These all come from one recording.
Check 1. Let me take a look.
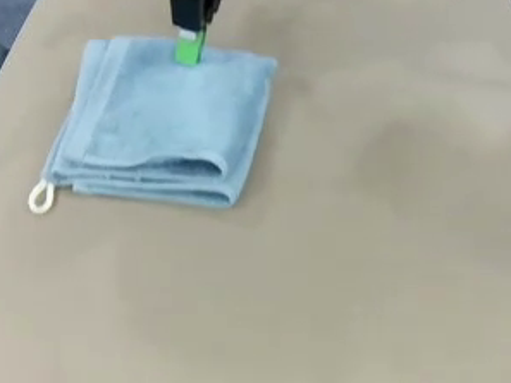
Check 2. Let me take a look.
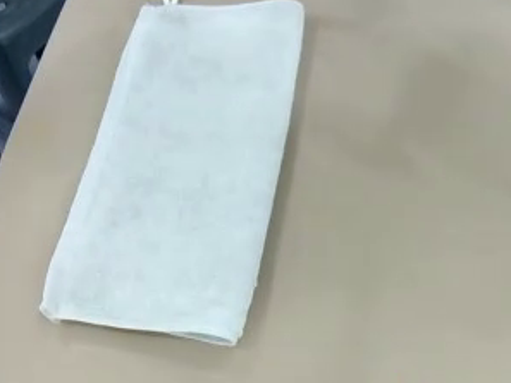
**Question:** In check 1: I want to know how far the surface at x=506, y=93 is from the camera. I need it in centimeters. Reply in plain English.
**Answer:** Roughly 61.8 cm from the viewpoint.

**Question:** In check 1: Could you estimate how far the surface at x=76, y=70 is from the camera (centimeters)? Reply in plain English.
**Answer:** I'd say 64.7 cm.

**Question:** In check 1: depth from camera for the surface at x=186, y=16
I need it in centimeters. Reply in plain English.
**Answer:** The surface at x=186, y=16 sits about 52.3 cm away.

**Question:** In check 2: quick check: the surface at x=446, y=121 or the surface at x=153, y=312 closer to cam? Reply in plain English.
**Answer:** The surface at x=153, y=312 is closer.

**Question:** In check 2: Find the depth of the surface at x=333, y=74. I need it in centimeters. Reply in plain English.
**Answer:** It's 58.7 cm away.

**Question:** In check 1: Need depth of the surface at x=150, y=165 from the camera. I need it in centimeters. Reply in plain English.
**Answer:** The surface at x=150, y=165 sits about 53.9 cm away.

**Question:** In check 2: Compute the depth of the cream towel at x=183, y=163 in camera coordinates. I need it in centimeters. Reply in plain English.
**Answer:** Approximately 54.1 cm.

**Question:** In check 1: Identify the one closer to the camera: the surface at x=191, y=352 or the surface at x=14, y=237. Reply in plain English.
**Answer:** Going with the surface at x=191, y=352.

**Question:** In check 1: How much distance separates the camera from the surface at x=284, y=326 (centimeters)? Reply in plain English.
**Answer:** That's 45.6 cm.

